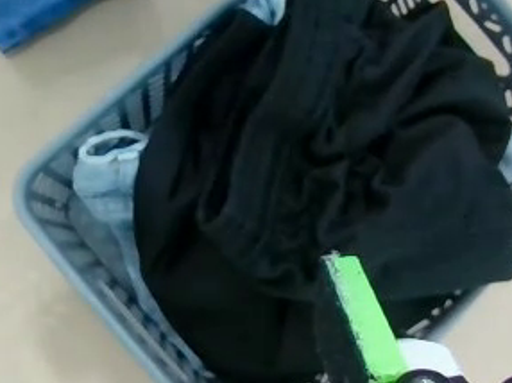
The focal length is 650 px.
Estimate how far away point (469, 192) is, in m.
0.315
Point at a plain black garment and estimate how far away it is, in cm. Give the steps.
Location: (344, 129)
Edges: (235, 12), (392, 320)
Size in the image = √((392 - 235)² + (320 - 12)²) = 346 px
Physical size ≈ 19.6 cm
Depth = focal length × physical size / size in the image = 650 × 19.6 / 346 = 36.8 cm
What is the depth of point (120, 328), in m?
0.323
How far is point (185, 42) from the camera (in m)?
0.355
